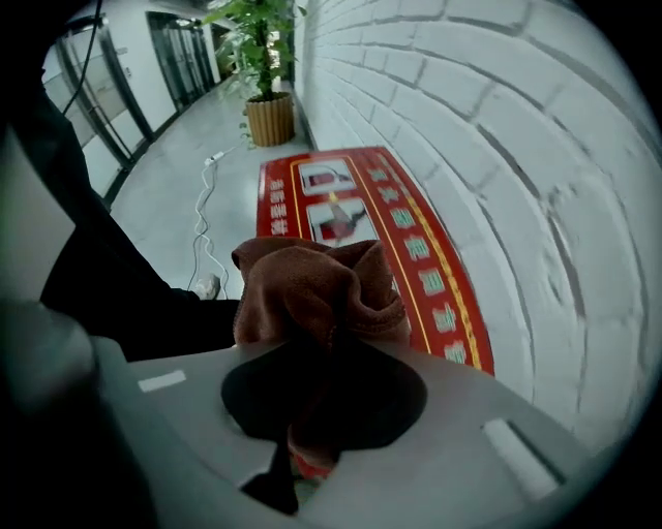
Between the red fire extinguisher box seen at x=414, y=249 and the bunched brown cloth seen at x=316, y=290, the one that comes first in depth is the bunched brown cloth.
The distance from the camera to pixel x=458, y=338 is four inches.
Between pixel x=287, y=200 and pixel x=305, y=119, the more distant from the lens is pixel x=305, y=119.
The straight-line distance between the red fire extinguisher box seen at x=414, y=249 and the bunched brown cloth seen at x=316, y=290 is four inches.
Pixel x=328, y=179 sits seven inches from the camera.
